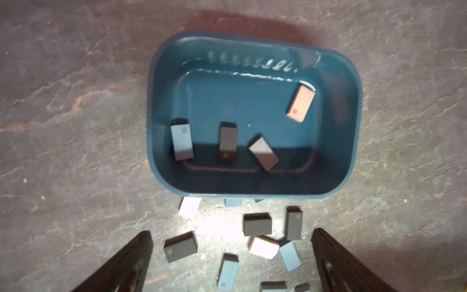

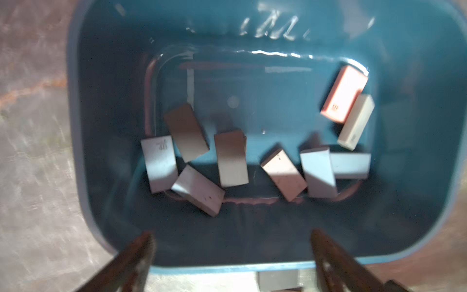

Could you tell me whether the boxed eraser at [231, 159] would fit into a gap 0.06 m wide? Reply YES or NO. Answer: YES
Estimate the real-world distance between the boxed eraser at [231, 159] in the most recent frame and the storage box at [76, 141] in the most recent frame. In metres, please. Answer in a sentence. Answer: I get 0.099 m.
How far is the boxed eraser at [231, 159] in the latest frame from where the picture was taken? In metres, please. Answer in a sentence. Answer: I'd estimate 0.140 m.
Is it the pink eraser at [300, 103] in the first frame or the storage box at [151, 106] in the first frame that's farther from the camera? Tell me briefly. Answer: Probably the pink eraser.
